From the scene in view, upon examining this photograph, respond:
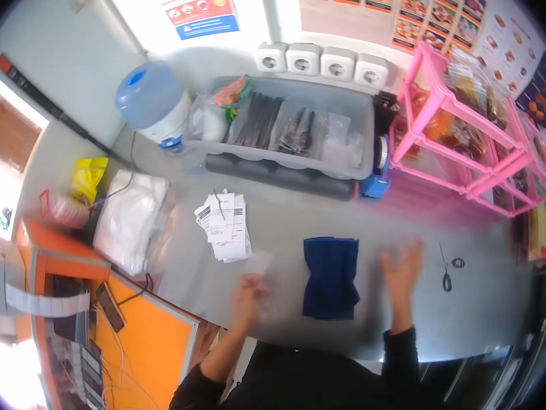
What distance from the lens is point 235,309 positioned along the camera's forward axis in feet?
1.164

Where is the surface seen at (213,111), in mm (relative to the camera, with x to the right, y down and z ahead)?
(-171, -271, 548)

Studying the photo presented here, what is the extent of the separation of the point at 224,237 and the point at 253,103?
0.413 meters

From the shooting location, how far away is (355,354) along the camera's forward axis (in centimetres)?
43.8

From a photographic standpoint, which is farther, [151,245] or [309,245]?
[151,245]

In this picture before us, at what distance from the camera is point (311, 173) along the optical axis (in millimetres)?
588

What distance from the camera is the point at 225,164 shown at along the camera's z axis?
66.3 cm

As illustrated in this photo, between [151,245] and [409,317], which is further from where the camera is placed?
[151,245]

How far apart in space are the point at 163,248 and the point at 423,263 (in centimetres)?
69.7

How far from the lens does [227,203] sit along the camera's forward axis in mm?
528

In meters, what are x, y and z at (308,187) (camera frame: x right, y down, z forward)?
(0.109, -0.052, 0.630)

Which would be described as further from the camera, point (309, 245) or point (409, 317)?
point (309, 245)

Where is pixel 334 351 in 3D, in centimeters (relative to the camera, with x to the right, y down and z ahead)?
(17.1, 39.7, 45.4)

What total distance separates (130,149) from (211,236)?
57.4cm

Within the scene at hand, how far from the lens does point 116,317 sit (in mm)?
456

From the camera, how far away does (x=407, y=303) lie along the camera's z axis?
33.2 centimetres

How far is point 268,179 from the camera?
666 millimetres

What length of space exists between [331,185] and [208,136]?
38.7 centimetres

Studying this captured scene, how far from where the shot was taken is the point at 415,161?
0.527 m

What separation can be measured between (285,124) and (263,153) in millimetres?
114

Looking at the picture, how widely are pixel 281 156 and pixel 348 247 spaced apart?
276mm

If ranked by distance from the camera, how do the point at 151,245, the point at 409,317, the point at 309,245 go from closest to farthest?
the point at 409,317, the point at 309,245, the point at 151,245

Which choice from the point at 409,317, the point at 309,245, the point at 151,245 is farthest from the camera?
the point at 151,245
